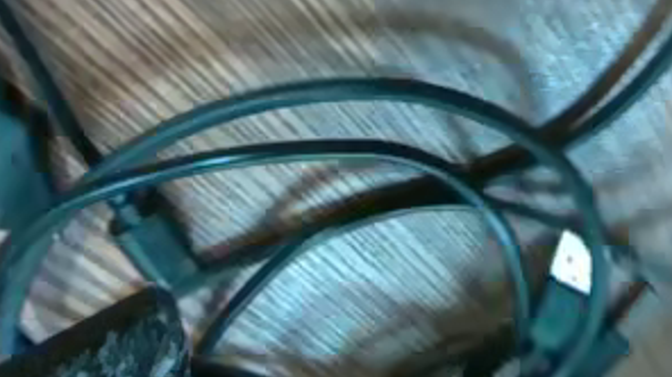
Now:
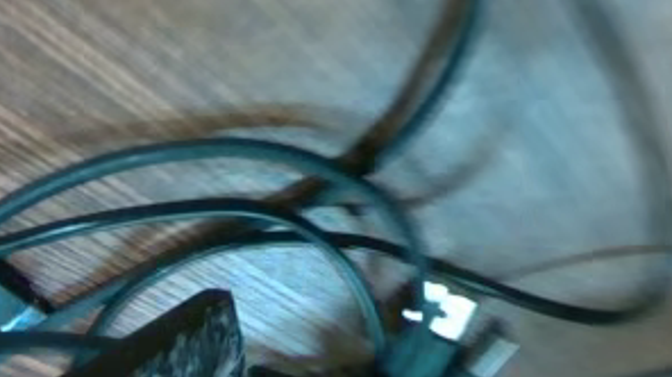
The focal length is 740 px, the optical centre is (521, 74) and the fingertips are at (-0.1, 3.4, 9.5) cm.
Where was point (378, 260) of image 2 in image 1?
[546, 241]
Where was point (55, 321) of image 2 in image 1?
[208, 280]
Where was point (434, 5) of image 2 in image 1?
out of view
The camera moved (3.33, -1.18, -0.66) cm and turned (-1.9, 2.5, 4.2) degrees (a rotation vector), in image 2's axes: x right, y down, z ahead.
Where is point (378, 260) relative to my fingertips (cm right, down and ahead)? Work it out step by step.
Match in image 1: (546, 241)
Lens distortion: small
With the camera's turn undone = (546, 241) rotated by (1.9, -2.5, -4.2) degrees = (525, 214)
Shift in x = 525 - 378 = 147 px
Pixels from centre = 525 - 521 = 4 px
Depth = (focal length * move right - pixels from centre * move ahead) / shift = (740 * 3.33 - 4 * (-0.66)) / 147 = (2464.2 - (-2.64)) / 147 = 2466.84 / 147 = 16.8 cm
Right of the camera = (x - centre x) * depth / focal length = (378 - 521) * 16.8 / 740 = -3.2 cm
Down from the camera = (y - centre y) * depth / focal length = (260 - 74) * 16.8 / 740 = 4.2 cm
Offset = (right, down, depth) - fingertips = (-3.2, 4.2, 16.8) - (-0.1, 3.4, 9.5) = (-3.1, 0.8, 7.3) cm
Is that point where the fingertips would close? no
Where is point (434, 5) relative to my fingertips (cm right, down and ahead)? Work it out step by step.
Match in image 1: out of view, so can't triangulate
Estimated depth ≈ 13.7 cm
Right of the camera = (x - centre x) * depth / focal length = (434 - 521) * 13.7 / 740 = -1.6 cm
Down from the camera = (y - centre y) * depth / focal length = (5 - 74) * 13.7 / 740 = -1.3 cm
Offset = (right, down, depth) - fingertips = (-1.6, -1.3, 13.7) - (-0.1, 3.4, 9.5) = (-1.5, -4.7, 4.2) cm
Is that point where the fingertips would close? no
